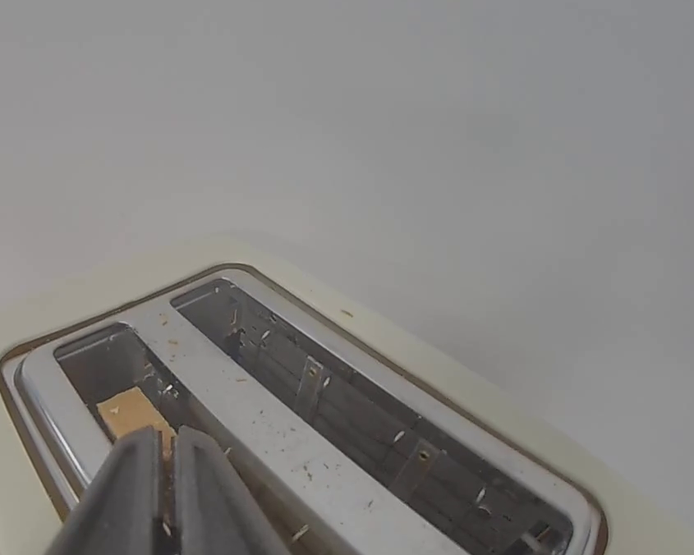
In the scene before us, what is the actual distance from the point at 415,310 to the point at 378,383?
135 millimetres

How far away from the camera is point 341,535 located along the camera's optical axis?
0.087 m

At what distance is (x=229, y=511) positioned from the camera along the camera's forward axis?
6.9 cm

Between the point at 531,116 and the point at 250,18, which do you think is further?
the point at 531,116

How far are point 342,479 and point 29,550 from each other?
0.229 ft

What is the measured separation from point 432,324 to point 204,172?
15.8 centimetres

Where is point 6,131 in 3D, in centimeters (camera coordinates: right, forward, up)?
(-19.2, 18.1, 8.4)

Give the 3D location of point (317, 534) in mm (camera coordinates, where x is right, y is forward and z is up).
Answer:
(-3, 87, -55)

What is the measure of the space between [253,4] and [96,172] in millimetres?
125

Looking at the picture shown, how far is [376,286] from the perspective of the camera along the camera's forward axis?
249 millimetres

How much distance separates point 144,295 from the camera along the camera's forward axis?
0.134 metres

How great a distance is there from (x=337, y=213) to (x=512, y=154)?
3.61 inches

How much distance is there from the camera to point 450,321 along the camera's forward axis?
264 millimetres

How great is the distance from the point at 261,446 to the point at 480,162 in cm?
17.0

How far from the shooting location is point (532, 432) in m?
0.126

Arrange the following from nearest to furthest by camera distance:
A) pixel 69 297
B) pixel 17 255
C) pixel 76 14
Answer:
pixel 69 297 → pixel 76 14 → pixel 17 255

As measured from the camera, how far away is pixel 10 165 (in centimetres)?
19.3

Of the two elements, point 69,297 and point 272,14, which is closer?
point 69,297

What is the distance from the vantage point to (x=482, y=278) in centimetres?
24.9

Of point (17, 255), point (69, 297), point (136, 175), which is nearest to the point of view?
point (69, 297)

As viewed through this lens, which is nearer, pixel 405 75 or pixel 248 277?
pixel 248 277

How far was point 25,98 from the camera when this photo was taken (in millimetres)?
173

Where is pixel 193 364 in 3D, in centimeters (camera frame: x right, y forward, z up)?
(-4.2, 11.5, -2.5)
